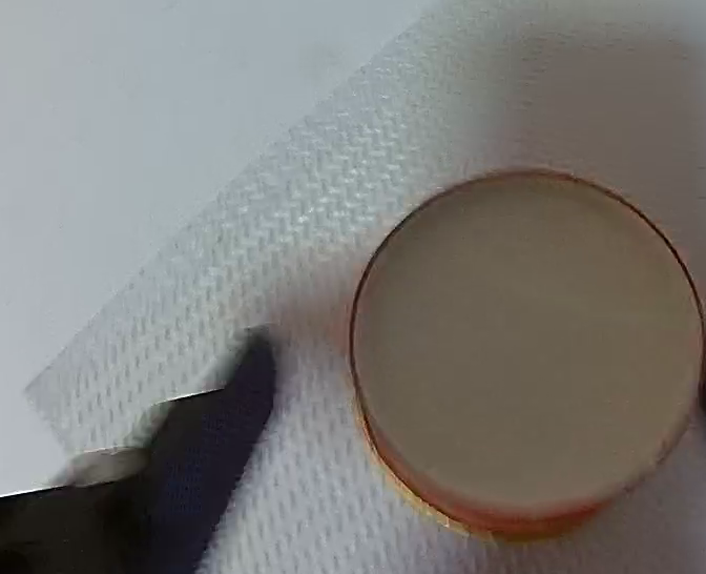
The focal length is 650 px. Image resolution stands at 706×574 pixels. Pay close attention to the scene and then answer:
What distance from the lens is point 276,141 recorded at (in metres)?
0.200

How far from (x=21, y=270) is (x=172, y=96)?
3.13 inches

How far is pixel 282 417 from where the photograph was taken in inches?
6.80

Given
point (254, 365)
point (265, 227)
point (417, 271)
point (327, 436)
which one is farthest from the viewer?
point (265, 227)

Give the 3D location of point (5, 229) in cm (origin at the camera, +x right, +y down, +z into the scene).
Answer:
(-12.3, -1.5, 20.4)

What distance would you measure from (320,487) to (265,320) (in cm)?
4.8

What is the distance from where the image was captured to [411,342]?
90 mm

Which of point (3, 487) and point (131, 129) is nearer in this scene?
point (3, 487)

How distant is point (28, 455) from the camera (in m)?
0.178

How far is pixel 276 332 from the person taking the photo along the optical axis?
18.0 centimetres

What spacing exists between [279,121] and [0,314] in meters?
0.115

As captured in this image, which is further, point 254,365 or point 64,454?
point 64,454

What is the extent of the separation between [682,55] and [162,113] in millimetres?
182

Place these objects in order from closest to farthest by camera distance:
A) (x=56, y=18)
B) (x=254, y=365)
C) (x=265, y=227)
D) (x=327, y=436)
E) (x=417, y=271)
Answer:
(x=417, y=271), (x=254, y=365), (x=327, y=436), (x=265, y=227), (x=56, y=18)

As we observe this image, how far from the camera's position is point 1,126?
8.62 inches

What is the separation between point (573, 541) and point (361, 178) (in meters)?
0.119

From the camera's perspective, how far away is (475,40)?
203 mm

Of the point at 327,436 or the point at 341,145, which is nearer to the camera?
the point at 327,436

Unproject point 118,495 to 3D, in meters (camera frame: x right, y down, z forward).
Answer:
(-0.033, 0.029, 0.081)

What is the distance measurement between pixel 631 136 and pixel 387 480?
0.127 meters

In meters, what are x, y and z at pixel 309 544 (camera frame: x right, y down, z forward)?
(-0.014, 0.068, 0.162)

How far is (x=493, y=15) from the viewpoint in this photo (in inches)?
8.10

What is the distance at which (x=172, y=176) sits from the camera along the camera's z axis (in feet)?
0.660
